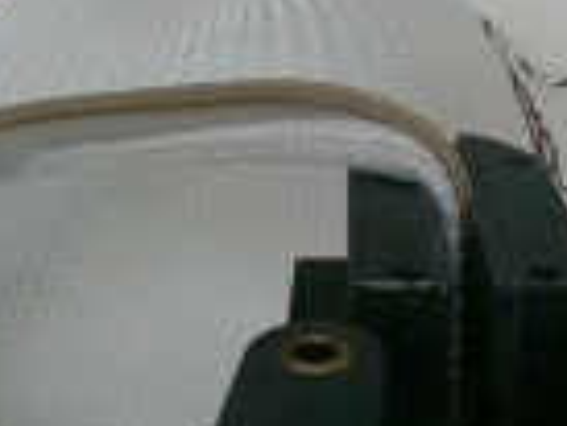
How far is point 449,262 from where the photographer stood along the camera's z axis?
87 millimetres

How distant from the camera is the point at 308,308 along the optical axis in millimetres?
88

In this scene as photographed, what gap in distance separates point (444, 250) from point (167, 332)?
12.1 cm

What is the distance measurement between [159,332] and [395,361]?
12.6 centimetres

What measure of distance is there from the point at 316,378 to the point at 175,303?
138mm

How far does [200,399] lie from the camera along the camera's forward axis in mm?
191

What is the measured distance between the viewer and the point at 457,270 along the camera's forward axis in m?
0.090

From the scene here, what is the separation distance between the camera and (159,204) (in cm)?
22.0

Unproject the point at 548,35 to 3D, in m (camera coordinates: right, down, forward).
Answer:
(0.077, -0.051, 0.250)

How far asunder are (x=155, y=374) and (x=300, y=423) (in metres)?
0.135

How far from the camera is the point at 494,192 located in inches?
3.71

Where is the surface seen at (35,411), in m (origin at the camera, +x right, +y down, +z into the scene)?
(-0.051, 0.041, 0.193)

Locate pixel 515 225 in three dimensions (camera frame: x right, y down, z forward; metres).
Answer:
(0.023, 0.001, 0.087)

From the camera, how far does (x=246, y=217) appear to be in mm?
217

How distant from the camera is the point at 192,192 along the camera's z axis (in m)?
0.222

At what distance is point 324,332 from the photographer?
7.6 cm
